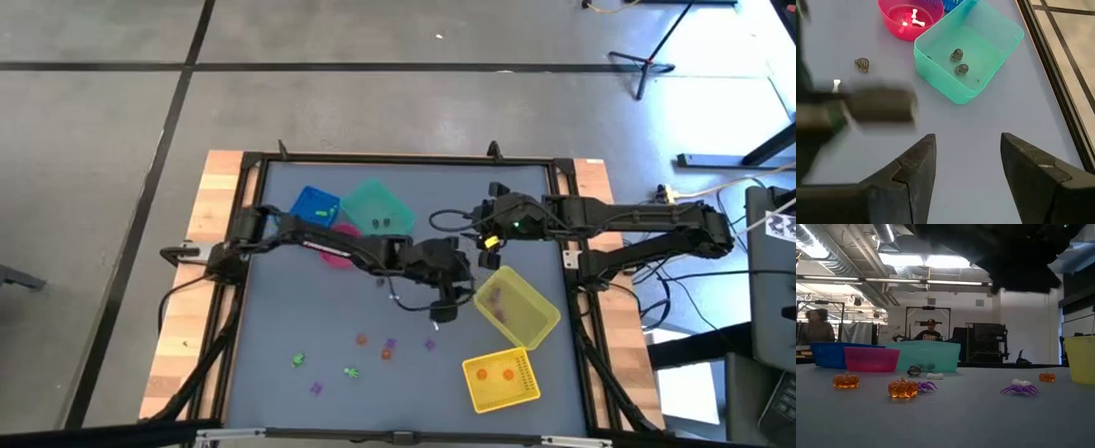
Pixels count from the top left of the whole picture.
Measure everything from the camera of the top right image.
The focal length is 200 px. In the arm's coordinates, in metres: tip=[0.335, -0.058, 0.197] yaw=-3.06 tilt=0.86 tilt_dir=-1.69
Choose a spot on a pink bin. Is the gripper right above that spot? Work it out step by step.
Pink bin: pixel (910, 15)
Spot straight below the gripper: (924, 188)
Offset right in the picture ≈ -0.047 m
Offset up in the picture ≈ 0.321 m
Picture right, in the arm's axes = (cos(yaw), sin(yaw)) = (cos(-3.06), sin(-3.06)) = (-0.997, -0.082)
Picture up, in the arm's axes = (-sin(yaw), cos(yaw)) = (0.082, -0.997)
Move = offset right × picture right + offset up × picture up = -0.047 × (-0.997, -0.082) + 0.321 × (0.082, -0.997) = (0.073, -0.316) m
New position = tip + move = (0.335, -0.058) + (0.073, -0.316) = (0.408, -0.374) m
Distance to move = √(0.073² + (-0.316)²) = 0.324 m
Lined up (within 0.02 m)? 0.324 ≥ 0.02, so no
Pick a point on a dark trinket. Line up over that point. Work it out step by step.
Dark trinket: pixel (862, 63)
Spot straight below the gripper: (924, 188)
Offset right in the picture ≈ -0.112 m
Offset up in the picture ≈ 0.184 m
Picture right, in the arm's axes = (cos(yaw), sin(yaw)) = (cos(-3.06), sin(-3.06)) = (-0.997, -0.082)
Picture up, in the arm's axes = (-sin(yaw), cos(yaw)) = (0.082, -0.997)
Move = offset right × picture right + offset up × picture up = -0.112 × (-0.997, -0.082) + 0.184 × (0.082, -0.997) = (0.127, -0.174) m
New position = tip + move = (0.335, -0.058) + (0.127, -0.174) = (0.462, -0.232) m
Distance to move = √(0.127² + (-0.174)²) = 0.215 m
Lined up before moving (within 0.02 m)? 0.215 ≥ 0.02, so no
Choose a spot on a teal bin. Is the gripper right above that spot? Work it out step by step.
Teal bin: pixel (967, 53)
Spot straight below the gripper: (924, 188)
Offset right in the picture ≈ 0.071 m
Offset up in the picture ≈ 0.254 m
Picture right, in the arm's axes = (cos(yaw), sin(yaw)) = (cos(-3.06), sin(-3.06)) = (-0.997, -0.082)
Picture up, in the arm's axes = (-sin(yaw), cos(yaw)) = (0.082, -0.997)
Move = offset right × picture right + offset up × picture up = 0.071 × (-0.997, -0.082) + 0.254 × (0.082, -0.997) = (-0.050, -0.259) m
New position = tip + move = (0.335, -0.058) + (-0.050, -0.259) = (0.285, -0.317) m
Distance to move = √((-0.050)² + (-0.259)²) = 0.264 m
Lined up (within 0.02 m)? 0.264 ≥ 0.02, so no
